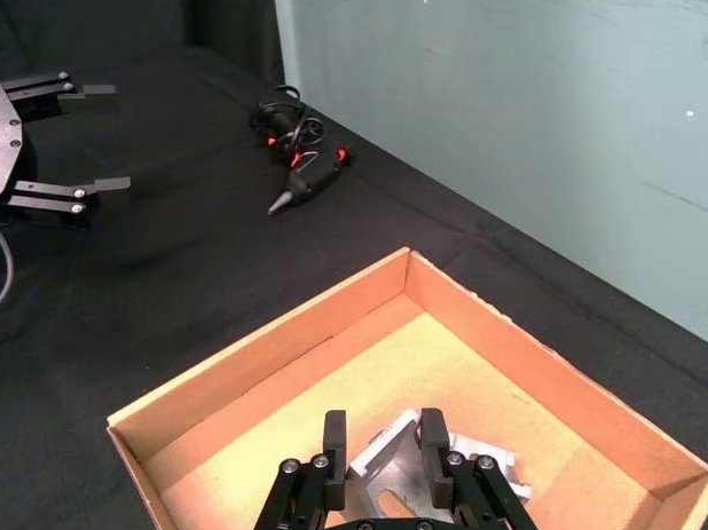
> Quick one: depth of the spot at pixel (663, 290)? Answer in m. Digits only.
0.584
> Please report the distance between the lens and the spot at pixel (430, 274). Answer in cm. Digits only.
29.6
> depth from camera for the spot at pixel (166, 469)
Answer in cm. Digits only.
22.8
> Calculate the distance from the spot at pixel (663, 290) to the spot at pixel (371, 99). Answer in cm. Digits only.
57.9
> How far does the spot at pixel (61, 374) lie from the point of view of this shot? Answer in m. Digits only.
0.266
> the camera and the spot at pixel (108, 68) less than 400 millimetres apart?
No.
